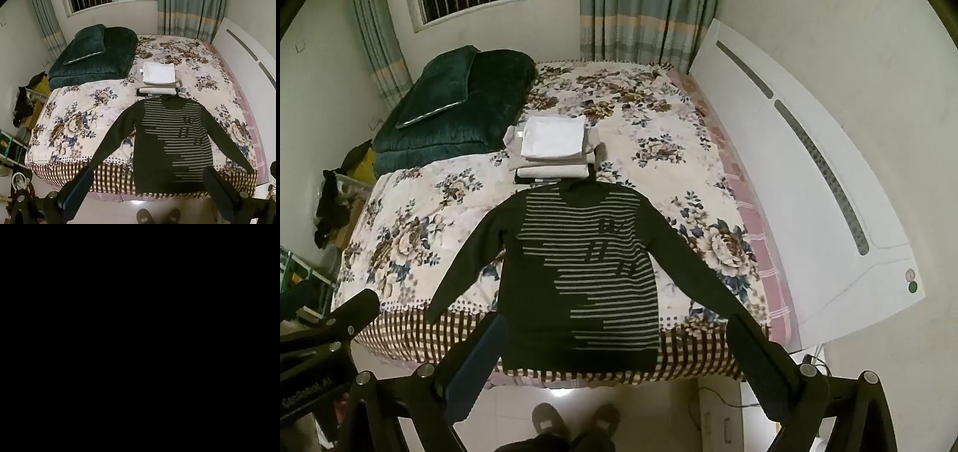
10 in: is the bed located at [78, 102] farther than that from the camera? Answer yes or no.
Yes
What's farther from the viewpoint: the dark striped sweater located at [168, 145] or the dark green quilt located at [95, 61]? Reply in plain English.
Of the dark striped sweater located at [168, 145] and the dark green quilt located at [95, 61], the one sitting further away is the dark green quilt.
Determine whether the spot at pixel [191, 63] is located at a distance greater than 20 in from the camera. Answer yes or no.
Yes
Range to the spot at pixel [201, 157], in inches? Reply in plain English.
The distance from the camera to the spot at pixel [201, 157] is 24.4 in.
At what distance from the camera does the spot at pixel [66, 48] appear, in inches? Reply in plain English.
Looking through the camera, the spot at pixel [66, 48] is about 47.2 in away.
